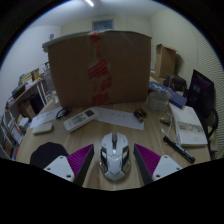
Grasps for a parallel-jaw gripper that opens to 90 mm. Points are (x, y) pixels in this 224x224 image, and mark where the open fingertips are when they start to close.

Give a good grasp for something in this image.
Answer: [[133, 119], [149, 113]]

